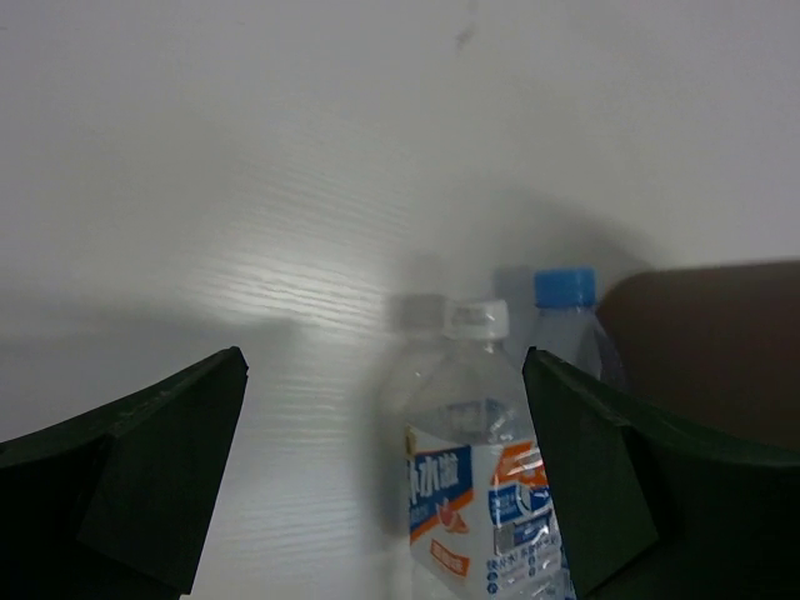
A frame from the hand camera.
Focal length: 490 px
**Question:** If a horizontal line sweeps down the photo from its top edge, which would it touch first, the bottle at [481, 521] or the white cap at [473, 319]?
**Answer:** the white cap

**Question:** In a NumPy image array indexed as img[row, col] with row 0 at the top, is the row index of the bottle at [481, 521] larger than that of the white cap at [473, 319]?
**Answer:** yes

